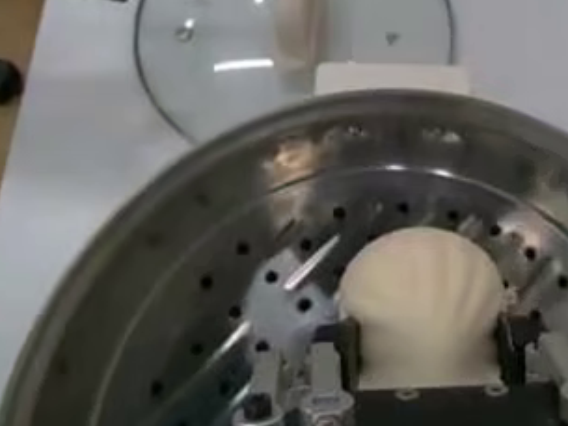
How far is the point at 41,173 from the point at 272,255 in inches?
11.30

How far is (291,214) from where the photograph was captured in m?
0.318

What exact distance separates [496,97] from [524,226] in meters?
0.233

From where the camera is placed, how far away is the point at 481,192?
0.299m

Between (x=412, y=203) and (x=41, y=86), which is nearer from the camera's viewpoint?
(x=412, y=203)

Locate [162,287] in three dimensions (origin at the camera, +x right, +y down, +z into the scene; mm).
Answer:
(-55, 35, 307)

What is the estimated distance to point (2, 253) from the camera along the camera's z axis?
509 mm

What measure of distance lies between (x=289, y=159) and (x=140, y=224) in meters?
0.074

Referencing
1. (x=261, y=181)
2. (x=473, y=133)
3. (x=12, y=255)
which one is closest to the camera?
(x=473, y=133)

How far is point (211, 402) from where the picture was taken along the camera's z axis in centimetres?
30.3

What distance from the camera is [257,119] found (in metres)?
0.286

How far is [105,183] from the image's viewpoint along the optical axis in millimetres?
521

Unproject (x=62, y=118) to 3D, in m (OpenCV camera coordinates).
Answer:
(-0.179, -0.079, 0.549)

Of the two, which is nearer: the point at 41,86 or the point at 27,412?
the point at 27,412

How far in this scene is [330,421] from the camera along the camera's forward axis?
0.146 m

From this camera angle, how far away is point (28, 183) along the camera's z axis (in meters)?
0.529

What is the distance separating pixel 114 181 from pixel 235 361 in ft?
0.847

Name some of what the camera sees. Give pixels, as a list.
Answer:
- baozi (421,304)
